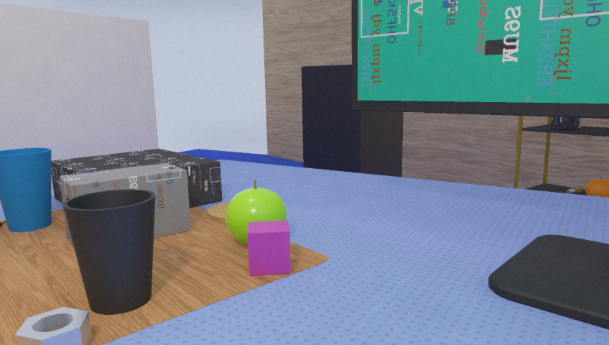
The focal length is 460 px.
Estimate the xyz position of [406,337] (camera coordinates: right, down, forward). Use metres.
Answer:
(0.070, 0.114, 0.319)

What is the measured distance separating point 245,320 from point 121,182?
0.792 ft

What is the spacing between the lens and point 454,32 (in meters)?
0.446

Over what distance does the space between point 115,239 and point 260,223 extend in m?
0.141

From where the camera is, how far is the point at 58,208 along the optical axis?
2.214 feet

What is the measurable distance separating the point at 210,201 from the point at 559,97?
1.544 ft

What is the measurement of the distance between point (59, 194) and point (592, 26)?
705mm

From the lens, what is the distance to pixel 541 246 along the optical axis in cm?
45.8

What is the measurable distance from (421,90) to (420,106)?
0.67 inches

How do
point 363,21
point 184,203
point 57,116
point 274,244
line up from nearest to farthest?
point 274,244
point 363,21
point 184,203
point 57,116

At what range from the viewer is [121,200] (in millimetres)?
395

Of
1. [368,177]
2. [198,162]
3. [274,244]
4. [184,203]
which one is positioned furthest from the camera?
[368,177]

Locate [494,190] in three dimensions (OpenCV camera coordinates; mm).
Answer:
(300, 29, 730)

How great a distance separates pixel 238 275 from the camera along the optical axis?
426mm

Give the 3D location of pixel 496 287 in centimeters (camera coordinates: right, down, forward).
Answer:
(15.6, 9.4, 37.6)

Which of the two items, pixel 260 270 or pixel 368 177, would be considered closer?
pixel 260 270

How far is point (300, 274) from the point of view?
1.397 feet

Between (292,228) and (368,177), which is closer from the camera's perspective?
(292,228)

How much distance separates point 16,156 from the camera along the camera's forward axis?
542mm

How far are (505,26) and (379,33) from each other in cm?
13.4

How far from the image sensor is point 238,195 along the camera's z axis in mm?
492

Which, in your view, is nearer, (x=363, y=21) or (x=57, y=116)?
(x=363, y=21)

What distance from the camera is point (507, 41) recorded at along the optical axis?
414 millimetres
